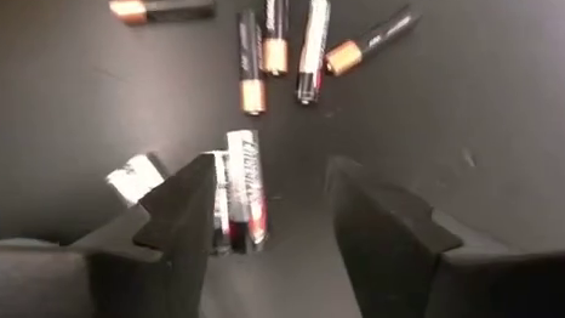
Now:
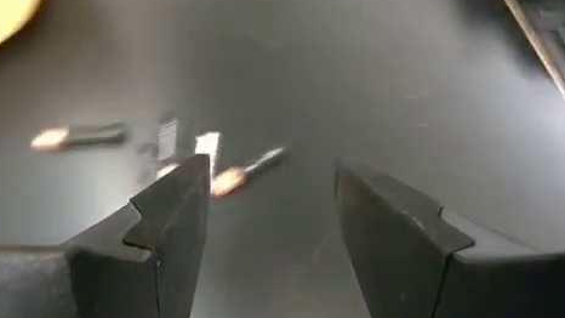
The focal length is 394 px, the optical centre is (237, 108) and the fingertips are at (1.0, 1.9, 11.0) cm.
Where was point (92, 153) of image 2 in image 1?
[180, 27]
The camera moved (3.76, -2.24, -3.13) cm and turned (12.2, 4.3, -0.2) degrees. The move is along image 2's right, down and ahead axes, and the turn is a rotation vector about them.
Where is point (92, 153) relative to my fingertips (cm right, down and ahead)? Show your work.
Match in image 1: (180, 27)
Lens distortion: small
Without the rotation = (180, 27) rotated by (-12.2, -4.3, 0.2) degrees = (151, 111)
Parallax in x = 151 - 92 = 59 px
Pixels from centre = 151 - 237 = -86 px
Depth = (focal length * move right - pixels from centre * move ahead) / parallax = (394 * 3.76 - (-86) * (-3.13)) / 59 = (1481.44 - 269.18) / 59 = 1212.26 / 59 = 20.5 cm
Right of the camera = (x - centre x) * depth / focal length = (92 - 237) * 20.5 / 394 = -7.5 cm
Down from the camera = (y - centre y) * depth / focal length = (153 - 108) * 20.5 / 394 = 2.3 cm
Offset = (right, down, depth) - fingertips = (-7.5, 2.3, 20.5) - (1.0, 1.9, 11.0) = (-8.5, 0.4, 9.5) cm
Would the fingertips close on that exact spot? no
